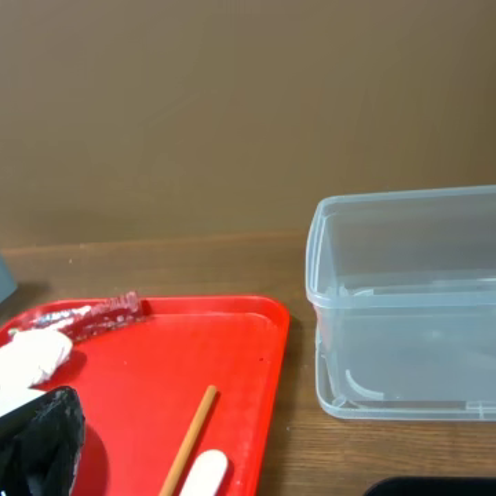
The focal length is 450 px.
lens-to-wooden chopstick distance (millimeters):
293
jaw alignment to the wooden chopstick (millimeters):
left 78; down 181
